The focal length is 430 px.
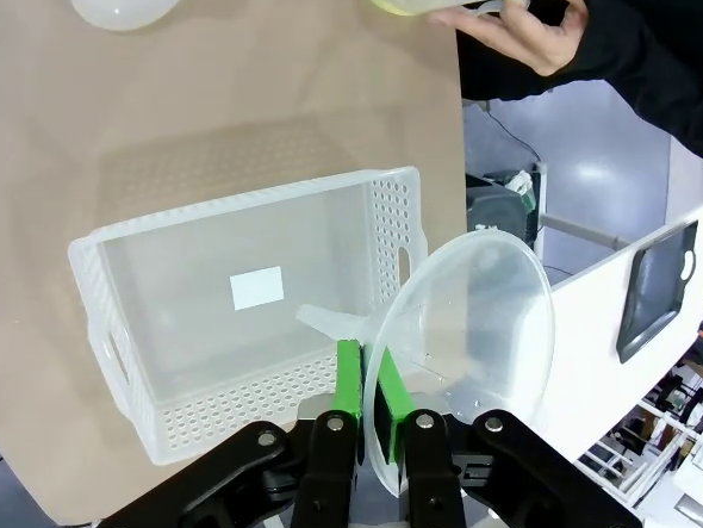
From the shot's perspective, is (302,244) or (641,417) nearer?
(302,244)

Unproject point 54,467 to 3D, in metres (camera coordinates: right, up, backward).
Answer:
(-0.324, -0.222, -0.353)

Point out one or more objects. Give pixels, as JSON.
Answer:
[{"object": "clear plastic funnel", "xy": [480, 316]}]

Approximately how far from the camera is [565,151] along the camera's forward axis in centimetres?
173.0

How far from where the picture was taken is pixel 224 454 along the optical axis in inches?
3.60

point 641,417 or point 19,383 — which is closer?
point 19,383

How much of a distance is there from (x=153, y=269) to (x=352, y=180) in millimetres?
194

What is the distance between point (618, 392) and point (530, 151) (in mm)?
1064

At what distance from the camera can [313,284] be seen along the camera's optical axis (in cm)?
44.3

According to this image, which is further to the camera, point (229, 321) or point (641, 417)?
point (641, 417)

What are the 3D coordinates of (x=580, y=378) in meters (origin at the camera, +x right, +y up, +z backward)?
(0.480, -0.239, -0.795)

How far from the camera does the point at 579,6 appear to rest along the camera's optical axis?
27.5cm

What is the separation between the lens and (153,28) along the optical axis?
29.7cm

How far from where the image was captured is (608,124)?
1837mm

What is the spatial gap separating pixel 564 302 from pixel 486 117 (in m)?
1.07

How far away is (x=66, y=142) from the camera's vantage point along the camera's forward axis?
0.960ft

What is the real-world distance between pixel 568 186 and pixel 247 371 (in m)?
1.81

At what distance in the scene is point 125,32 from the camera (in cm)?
28.8
